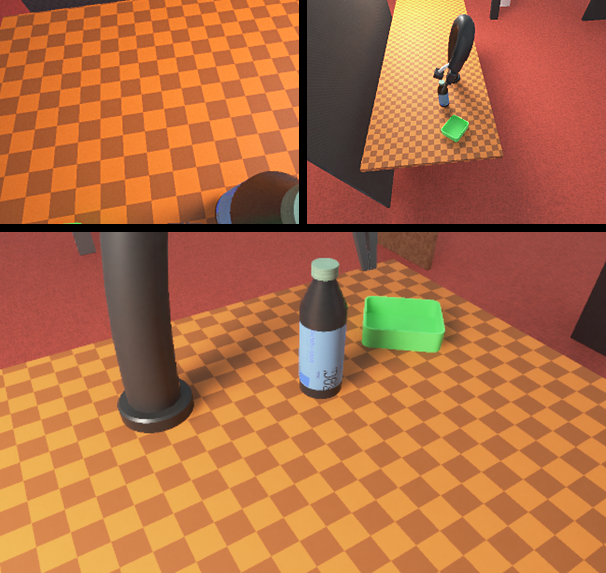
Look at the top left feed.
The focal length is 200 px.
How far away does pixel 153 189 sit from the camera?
248mm

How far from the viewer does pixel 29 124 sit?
32.8 centimetres

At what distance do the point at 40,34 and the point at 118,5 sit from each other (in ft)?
0.49

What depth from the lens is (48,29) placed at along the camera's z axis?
16.44 inches

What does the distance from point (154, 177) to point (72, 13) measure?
0.35m

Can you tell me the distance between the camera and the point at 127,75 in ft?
1.11

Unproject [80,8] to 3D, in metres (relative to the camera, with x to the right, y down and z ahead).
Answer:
(-0.121, -0.194, 0.432)

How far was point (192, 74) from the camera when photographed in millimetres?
316

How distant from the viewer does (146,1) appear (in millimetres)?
414

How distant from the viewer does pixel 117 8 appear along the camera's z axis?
1.367 feet

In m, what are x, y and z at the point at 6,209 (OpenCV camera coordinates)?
(-0.168, 0.120, 0.275)

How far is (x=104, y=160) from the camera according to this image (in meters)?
0.28

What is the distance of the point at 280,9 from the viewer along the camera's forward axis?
348 mm

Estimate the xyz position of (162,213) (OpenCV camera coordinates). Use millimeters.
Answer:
(18, 121, 233)
